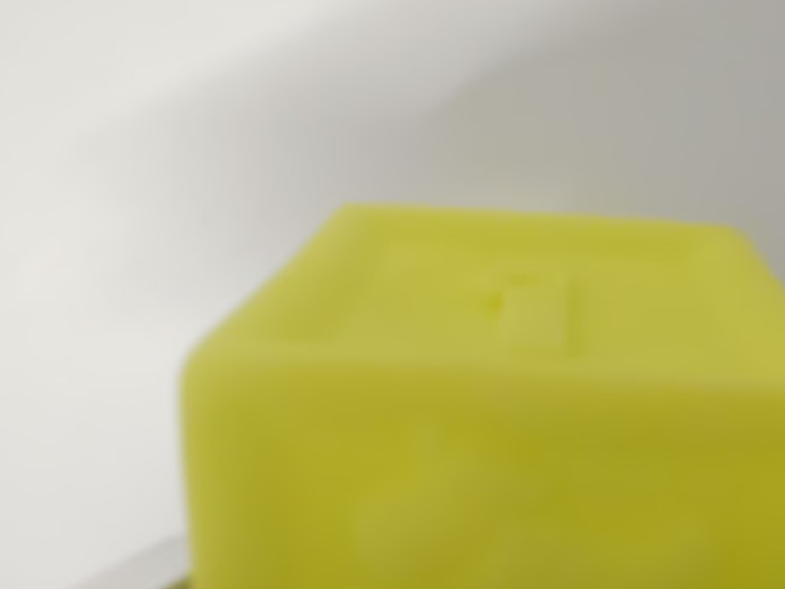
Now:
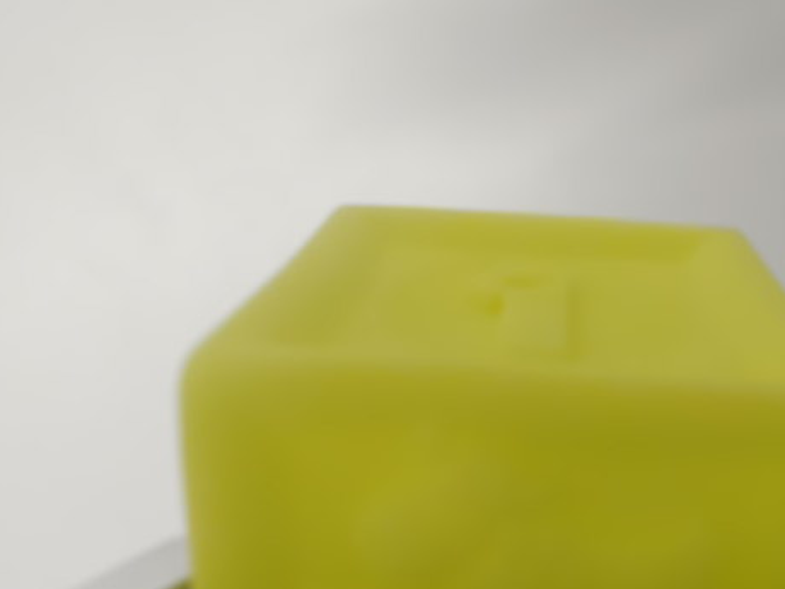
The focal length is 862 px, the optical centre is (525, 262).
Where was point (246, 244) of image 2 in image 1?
[24, 431]
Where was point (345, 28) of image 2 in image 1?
[178, 51]
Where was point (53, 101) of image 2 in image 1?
out of view
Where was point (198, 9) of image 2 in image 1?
out of view
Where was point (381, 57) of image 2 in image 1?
[248, 104]
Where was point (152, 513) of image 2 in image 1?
out of view
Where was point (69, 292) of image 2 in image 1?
out of view
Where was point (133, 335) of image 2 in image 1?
out of view
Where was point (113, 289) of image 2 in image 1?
out of view
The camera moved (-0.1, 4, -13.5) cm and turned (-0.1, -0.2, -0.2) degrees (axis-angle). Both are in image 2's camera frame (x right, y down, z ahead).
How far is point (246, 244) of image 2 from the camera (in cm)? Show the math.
Same point in image 1: (24, 431)
Lens distortion: small
Corrected for the turn = (24, 431) rotated by (0.1, 0.2, 0.2) degrees = (28, 427)
Disparity in x = 28 - 246 = -218 px
Pixels from centre = 28 - 525 = -497 px
Depth = (focal length * move right - pixels from centre * move ahead) / disparity = (862 * (-0.1) - (-497) * (-13.5)) / (-218) = (-86.2 - 6709.5) / (-218) = -6795.7 / (-218) = 31.2 cm
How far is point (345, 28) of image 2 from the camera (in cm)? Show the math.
Same point in image 1: (178, 51)
Lens distortion: small
Corrected for the turn = (178, 51) rotated by (0.1, 0.2, 0.2) degrees = (182, 48)
Disparity in x = 182 - 345 = -163 px
Pixels from centre = 182 - 525 = -343 px
Depth = (focal length * move right - pixels from centre * move ahead) / disparity = (862 * (-0.1) - (-343) * (-13.5)) / (-163) = (-86.2 - 4630.5) / (-163) = -4716.7 / (-163) = 28.9 cm
